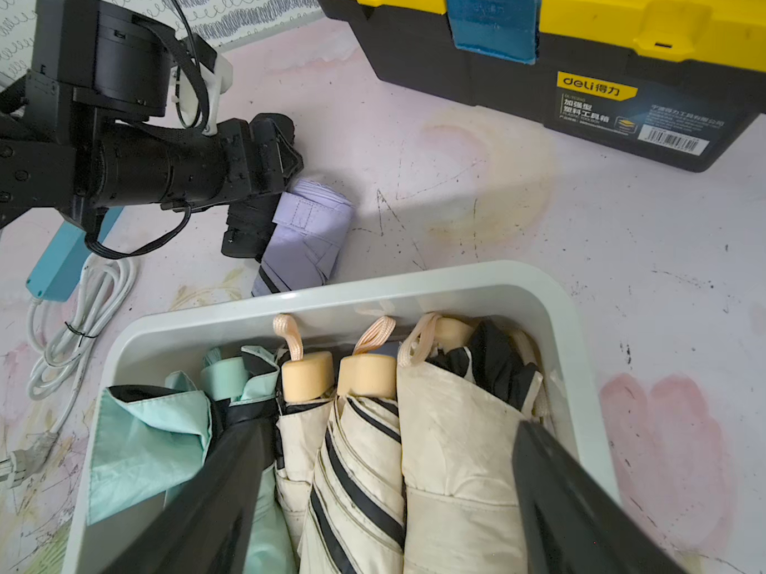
Prompt: Looking at the gripper, is the cream umbrellas at [456, 427] off to its left or its right?
Response: Right for the cream umbrellas at [456, 427].

Prompt: Can you confirm the jaws are lined up with the white storage box at [374, 294] to within 2 inches?
Response: Yes.

Prompt: would 5 inches of forward travel leave the gripper short of the cream umbrellas at [456, 427]
Response: No.

Prompt: How far forward, along the gripper's axis, is the white storage box at [374, 294] from the tips of the jaws? (Unit: inches)
Response: The white storage box at [374, 294] is 4 inches ahead.

